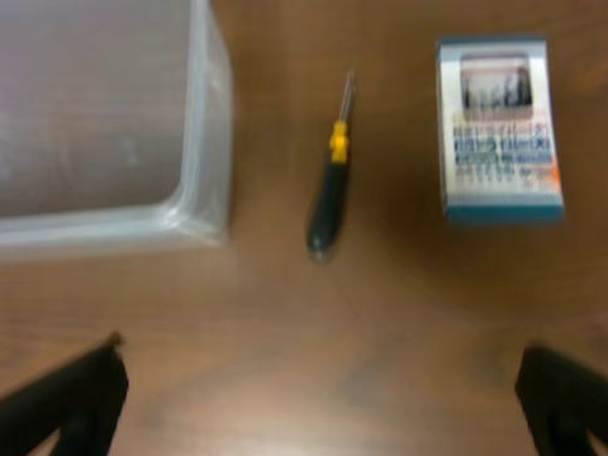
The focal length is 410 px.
1. Is pixel [160, 313] less than 0.1 m out from the lens? Return a boolean.
False
2. Determine whether pixel [443, 44] is positioned at a distance of less than 0.4 m from the camera. Return a boolean.
True
3. i need the depth for pixel [186, 388]
[meters] Leave out the unit.
0.293
4. If you measured straight from pixel [157, 388] to pixel [160, 313] with a ruler, what would you get? [meters] Leave out the unit.
0.053
5. Is it pixel [126, 172] or pixel [157, 388] that's farther from the camera?
pixel [126, 172]
6. What distance separates pixel [554, 327] from the camera? [meters] Leave out the unit.
0.266
